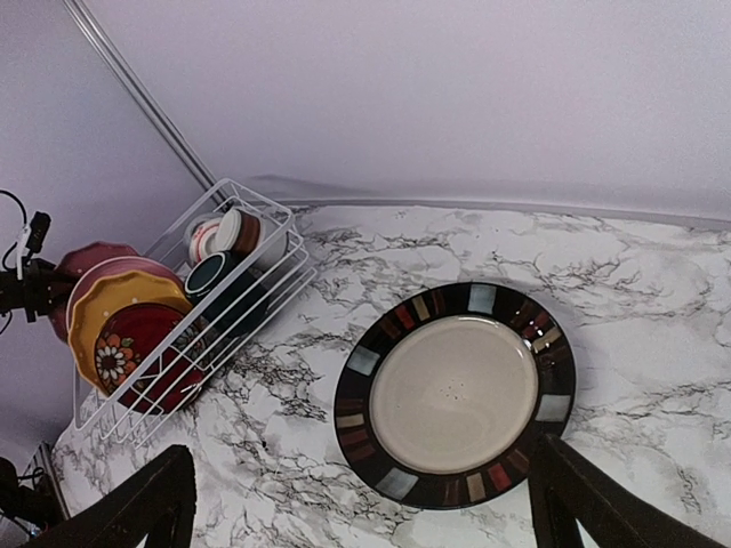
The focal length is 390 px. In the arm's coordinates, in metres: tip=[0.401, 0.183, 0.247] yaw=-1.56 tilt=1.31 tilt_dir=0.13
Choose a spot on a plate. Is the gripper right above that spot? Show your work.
Plate: at (452, 385)
Going straight down, the gripper lands at: (489, 543)
Offset right in the image: about -0.008 m
Offset up in the image: about 0.146 m
Image right, in the arm's axes = (cos(yaw), sin(yaw)) = (cos(-1.56), sin(-1.56)) = (0.011, -1.000)
Image up, in the arm's axes = (-sin(yaw), cos(yaw)) = (1.000, 0.011)
Move = offset right * image right + offset up * image up = -0.008 * (0.011, -1.000) + 0.146 * (1.000, 0.011) = (0.146, 0.010) m
Target = tip + move = (0.401, 0.183) + (0.146, 0.010) = (0.547, 0.193) m
Distance to move = sqrt(0.146^2 + 0.010^2) = 0.146 m
Lined up (within 0.02 m)? 0.146 >= 0.02, so no
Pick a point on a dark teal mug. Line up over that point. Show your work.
Dark teal mug: at (211, 271)
Going straight down, the gripper lands at: (489, 543)
Offset right in the image: about -0.257 m
Offset up in the image: about 0.312 m
Image right, in the arm's axes = (cos(yaw), sin(yaw)) = (cos(-1.56), sin(-1.56)) = (0.011, -1.000)
Image up, in the arm's axes = (-sin(yaw), cos(yaw)) = (1.000, 0.011)
Move = offset right * image right + offset up * image up = -0.257 * (0.011, -1.000) + 0.312 * (1.000, 0.011) = (0.309, 0.260) m
Target = tip + move = (0.401, 0.183) + (0.309, 0.260) = (0.710, 0.443) m
Distance to move = sqrt(0.309^2 + 0.260^2) = 0.404 m
Lined up already (within 0.02 m)? 0.404 >= 0.02, so no
